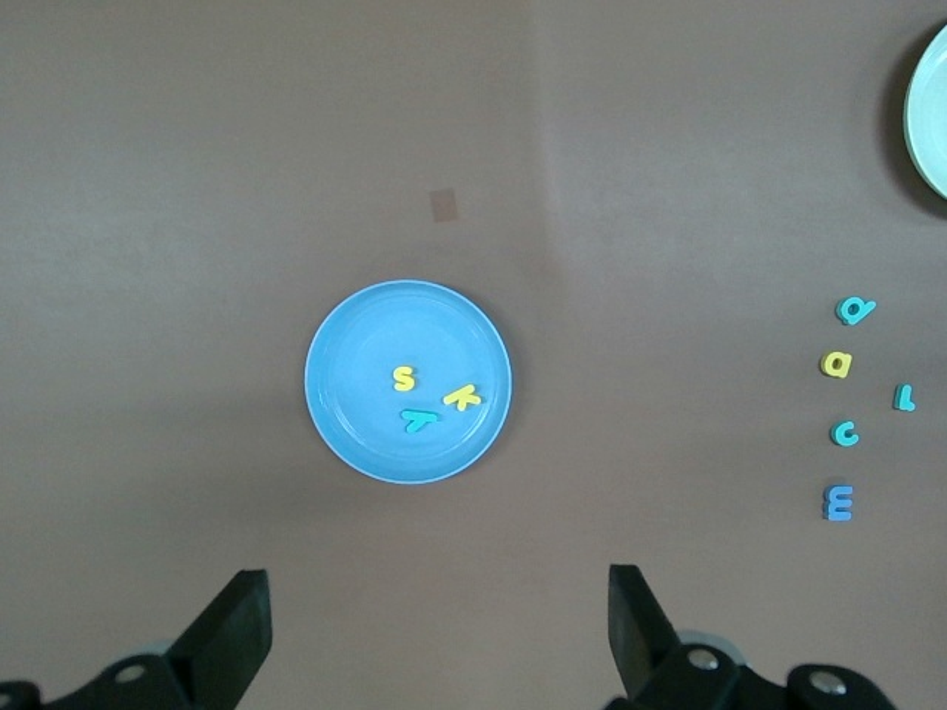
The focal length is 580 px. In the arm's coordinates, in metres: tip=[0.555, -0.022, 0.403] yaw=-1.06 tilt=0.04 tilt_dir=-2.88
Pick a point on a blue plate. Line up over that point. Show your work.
Blue plate: pixel (409, 377)
Going straight down, the gripper lands at: (472, 371)
Offset right in the image ≈ -0.062 m
Offset up in the image ≈ -0.004 m
Image right, in the arm's axes = (cos(yaw), sin(yaw)) = (cos(-1.06), sin(-1.06)) = (0.489, -0.872)
Image up, in the arm's axes = (-sin(yaw), cos(yaw)) = (0.872, 0.489)
Move = offset right · image right + offset up · image up = -0.062 · (0.489, -0.872) + (-0.004) · (0.872, 0.489) = (-0.034, 0.052) m
Goal = tip + move = (0.555, -0.022) + (-0.034, 0.052) = (0.521, 0.030) m
Length of the move = √((-0.034)² + 0.052²) = 0.062 m
Lined up before the move (within 0.02 m)? 0.062 ≥ 0.02, so no
